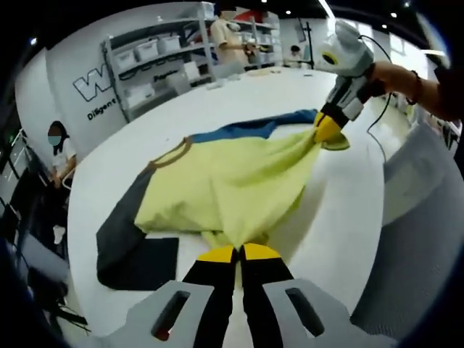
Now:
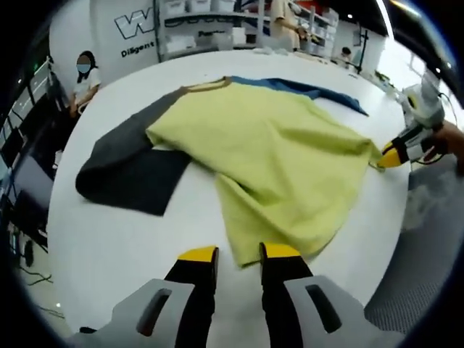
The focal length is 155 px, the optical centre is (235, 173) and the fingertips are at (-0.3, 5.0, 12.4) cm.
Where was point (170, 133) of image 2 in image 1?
[154, 217]
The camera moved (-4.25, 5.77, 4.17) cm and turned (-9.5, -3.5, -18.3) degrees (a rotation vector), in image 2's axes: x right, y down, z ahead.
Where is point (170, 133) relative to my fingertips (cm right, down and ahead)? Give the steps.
Same point in image 1: (154, 217)
Lens distortion: too large to triangulate
Depth by eye ~ 19.4 cm
Right of the camera ~ -8.9 cm
Down from the camera ~ -5.6 cm
From the fingertips = (right, down, depth) - fingertips = (-8.9, -5.6, 19.4) - (-0.3, 5.0, 12.4) = (-8.6, -10.6, 7.0) cm
Would the fingertips close on that exact spot? no
